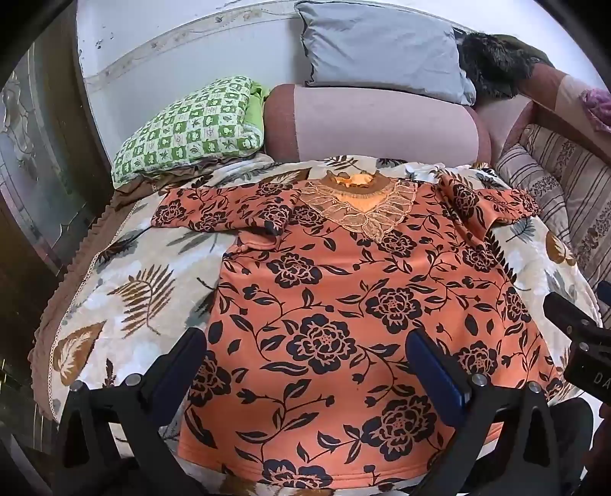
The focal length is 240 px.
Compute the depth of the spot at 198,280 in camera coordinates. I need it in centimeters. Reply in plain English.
The z-distance from the camera to the spot at 198,280 is 34.7 cm.
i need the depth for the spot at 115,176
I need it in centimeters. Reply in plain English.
The spot at 115,176 is at a depth of 54.2 cm.
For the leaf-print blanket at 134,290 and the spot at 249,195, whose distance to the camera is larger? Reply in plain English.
Of the leaf-print blanket at 134,290 and the spot at 249,195, the one farther from the camera is the spot at 249,195.
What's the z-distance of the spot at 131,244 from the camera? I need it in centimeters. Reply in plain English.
The spot at 131,244 appears at a camera distance of 43.2 cm.
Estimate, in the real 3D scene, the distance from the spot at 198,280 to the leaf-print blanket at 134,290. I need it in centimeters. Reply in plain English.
Straight-line distance, the spot at 198,280 to the leaf-print blanket at 134,290: 14.0 cm.
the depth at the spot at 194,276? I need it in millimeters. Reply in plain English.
The camera is separated from the spot at 194,276 by 354 mm.
